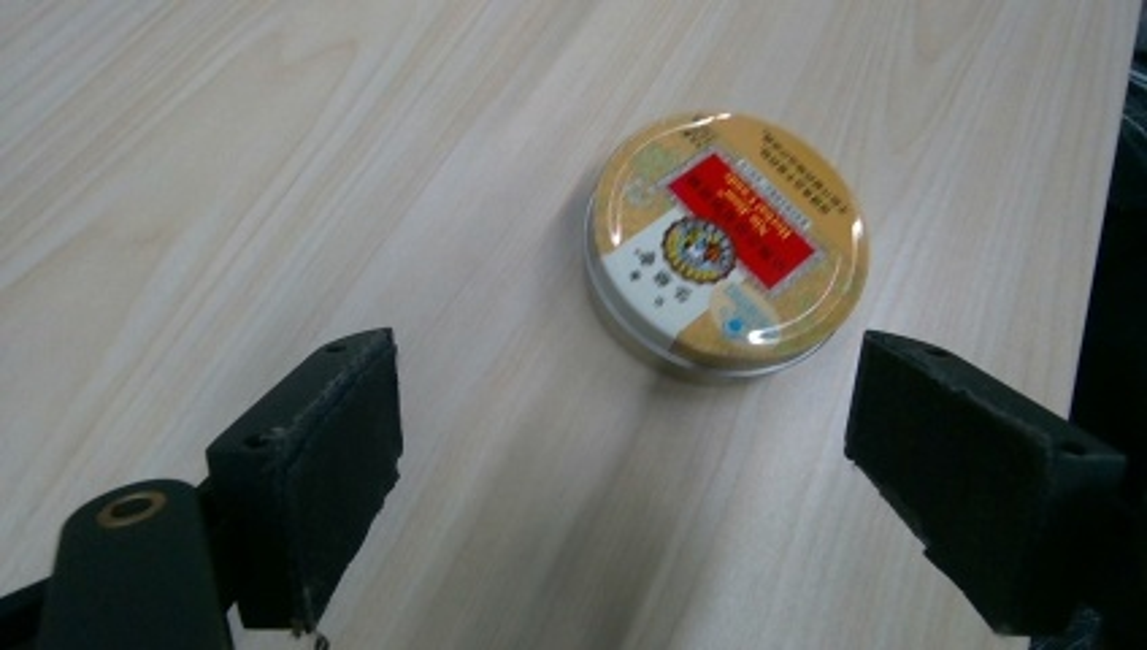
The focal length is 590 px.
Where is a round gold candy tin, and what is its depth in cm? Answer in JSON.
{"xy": [726, 242], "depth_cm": 14.3}
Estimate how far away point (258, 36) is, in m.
0.18
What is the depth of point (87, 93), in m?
0.17
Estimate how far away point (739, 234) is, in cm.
14.5
